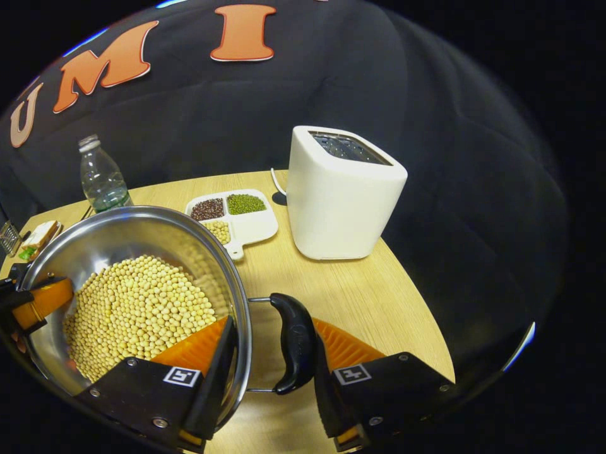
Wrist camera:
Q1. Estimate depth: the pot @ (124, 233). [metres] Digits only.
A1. 0.173

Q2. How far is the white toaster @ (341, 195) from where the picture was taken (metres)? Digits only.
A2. 0.242

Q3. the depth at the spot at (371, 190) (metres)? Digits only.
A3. 0.239

